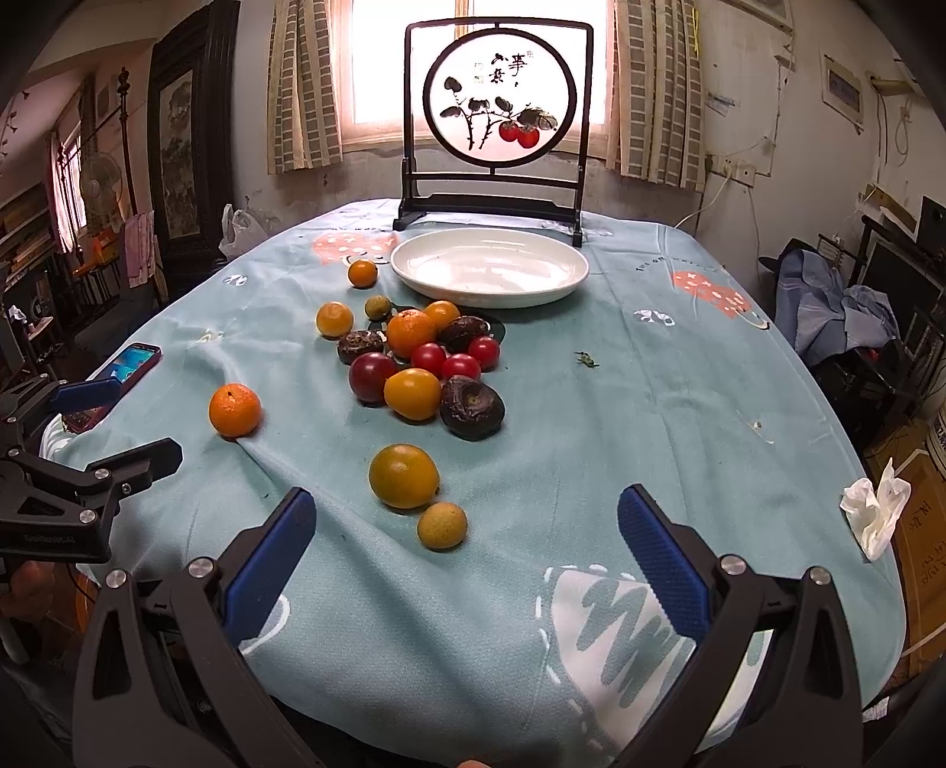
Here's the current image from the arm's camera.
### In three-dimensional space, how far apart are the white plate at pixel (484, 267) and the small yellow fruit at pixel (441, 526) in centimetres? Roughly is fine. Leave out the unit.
38

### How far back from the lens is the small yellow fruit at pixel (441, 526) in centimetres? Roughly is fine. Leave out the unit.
18

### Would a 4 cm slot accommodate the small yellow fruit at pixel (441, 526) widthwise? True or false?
true

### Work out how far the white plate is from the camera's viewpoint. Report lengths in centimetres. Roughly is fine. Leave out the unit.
48

